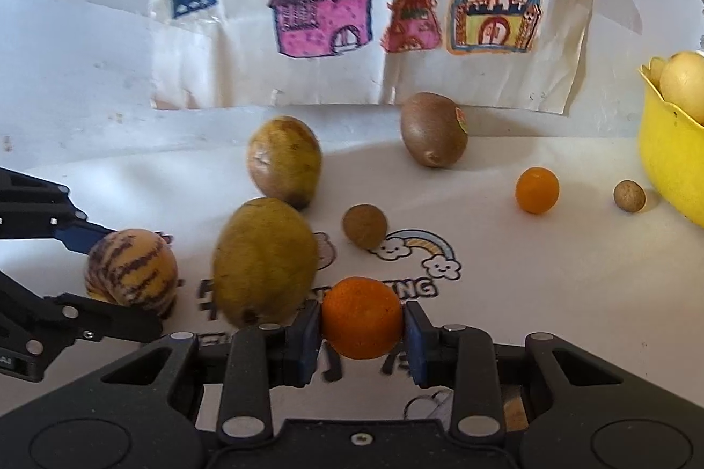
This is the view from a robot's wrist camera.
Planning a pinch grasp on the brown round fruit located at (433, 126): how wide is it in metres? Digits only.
0.051

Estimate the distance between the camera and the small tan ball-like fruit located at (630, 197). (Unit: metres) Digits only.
0.277

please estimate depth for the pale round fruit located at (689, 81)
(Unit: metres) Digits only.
0.209

